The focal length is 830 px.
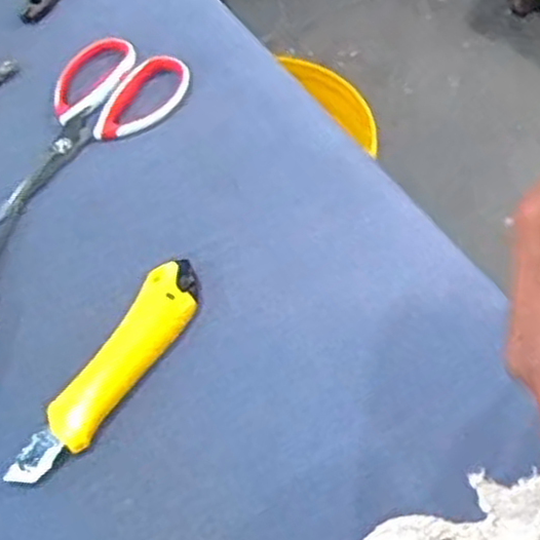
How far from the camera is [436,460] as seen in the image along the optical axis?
46.7 cm

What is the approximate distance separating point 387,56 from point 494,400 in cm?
142.4

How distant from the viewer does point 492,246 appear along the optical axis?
1.477 meters

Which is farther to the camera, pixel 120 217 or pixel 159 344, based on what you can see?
pixel 120 217

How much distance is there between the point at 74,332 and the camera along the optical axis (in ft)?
1.718

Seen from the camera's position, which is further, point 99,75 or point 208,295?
point 99,75

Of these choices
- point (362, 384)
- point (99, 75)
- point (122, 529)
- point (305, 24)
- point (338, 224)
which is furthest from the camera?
point (305, 24)

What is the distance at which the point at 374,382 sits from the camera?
0.504 m

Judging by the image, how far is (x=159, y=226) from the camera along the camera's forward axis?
0.570 metres

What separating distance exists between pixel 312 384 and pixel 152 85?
28.0cm

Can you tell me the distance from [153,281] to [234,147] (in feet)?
0.468

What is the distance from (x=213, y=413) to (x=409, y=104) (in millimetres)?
1354

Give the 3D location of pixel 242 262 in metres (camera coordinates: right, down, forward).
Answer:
(-0.018, -0.005, 0.553)

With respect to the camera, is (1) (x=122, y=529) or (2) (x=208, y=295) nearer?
(1) (x=122, y=529)

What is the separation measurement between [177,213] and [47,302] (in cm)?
10.9

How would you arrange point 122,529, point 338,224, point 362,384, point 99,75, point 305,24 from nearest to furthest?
point 122,529, point 362,384, point 338,224, point 99,75, point 305,24

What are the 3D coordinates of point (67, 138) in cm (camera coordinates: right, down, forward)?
(-15.2, -9.9, 61.6)

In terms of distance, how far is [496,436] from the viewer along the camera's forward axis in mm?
467

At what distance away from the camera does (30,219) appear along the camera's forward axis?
22.47 inches

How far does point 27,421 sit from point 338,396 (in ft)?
0.610

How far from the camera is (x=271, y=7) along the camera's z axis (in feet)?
6.268

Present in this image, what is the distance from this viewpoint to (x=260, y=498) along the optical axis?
46.5 centimetres

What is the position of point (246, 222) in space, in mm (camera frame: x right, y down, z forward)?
(-16, -33, 570)
